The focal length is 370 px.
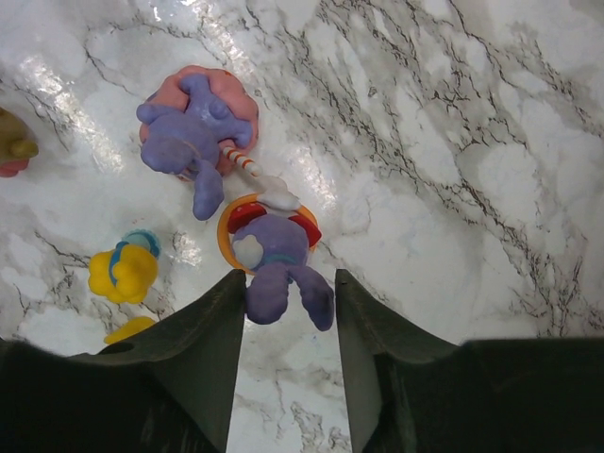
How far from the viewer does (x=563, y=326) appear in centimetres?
30.4

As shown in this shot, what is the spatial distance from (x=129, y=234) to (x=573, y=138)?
30.9cm

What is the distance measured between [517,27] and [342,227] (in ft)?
0.561

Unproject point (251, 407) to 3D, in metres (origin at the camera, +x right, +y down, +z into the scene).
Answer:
(-0.039, 0.131, 0.270)

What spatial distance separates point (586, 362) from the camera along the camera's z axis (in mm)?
33

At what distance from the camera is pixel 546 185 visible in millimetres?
268

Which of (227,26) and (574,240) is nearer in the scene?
(227,26)

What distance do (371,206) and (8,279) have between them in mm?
228

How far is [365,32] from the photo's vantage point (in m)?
0.220

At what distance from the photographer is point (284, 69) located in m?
0.217

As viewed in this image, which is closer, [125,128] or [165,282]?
[125,128]

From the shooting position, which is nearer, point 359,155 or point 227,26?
point 227,26

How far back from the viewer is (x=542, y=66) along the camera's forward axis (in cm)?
24.5

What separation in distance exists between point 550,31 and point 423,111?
0.100 m

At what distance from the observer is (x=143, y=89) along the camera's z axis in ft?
0.677

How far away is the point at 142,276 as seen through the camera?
186 mm

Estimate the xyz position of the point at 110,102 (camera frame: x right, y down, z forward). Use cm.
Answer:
(-10.8, -7.0, 20.5)

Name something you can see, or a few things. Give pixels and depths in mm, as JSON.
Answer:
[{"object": "purple long-eared toy", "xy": [274, 250], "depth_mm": 163}]
